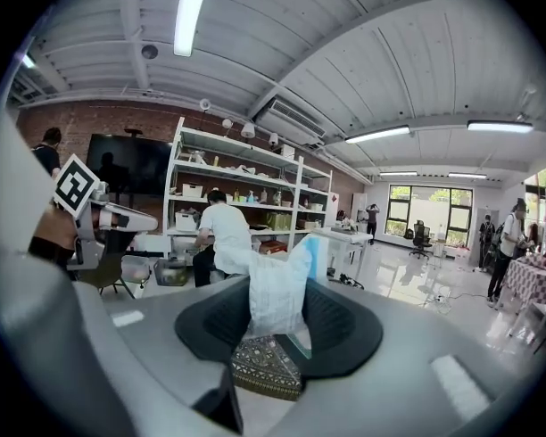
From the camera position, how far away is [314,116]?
2.128 metres

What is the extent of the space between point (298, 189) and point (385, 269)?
8.226 feet

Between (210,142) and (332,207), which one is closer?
(210,142)

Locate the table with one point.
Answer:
(263, 366)

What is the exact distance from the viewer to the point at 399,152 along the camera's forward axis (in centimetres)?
241.5

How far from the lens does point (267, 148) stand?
8.406 ft

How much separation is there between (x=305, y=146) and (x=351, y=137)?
3.913 feet

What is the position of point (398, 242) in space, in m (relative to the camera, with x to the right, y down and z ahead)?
(4.773, 0.967, 3.918)

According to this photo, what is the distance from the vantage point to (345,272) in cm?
217.0

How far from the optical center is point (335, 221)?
335.7cm

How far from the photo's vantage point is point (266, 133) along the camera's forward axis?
7.863 ft

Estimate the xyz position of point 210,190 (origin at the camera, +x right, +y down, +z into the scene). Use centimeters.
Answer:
(-105.7, -47.0, 214.9)

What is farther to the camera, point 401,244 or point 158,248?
point 401,244

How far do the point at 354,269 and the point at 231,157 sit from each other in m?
3.114

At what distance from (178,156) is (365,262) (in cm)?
395.9

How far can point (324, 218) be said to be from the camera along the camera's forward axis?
9.642ft

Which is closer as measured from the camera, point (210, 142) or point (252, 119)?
point (210, 142)

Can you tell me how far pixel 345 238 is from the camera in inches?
53.07
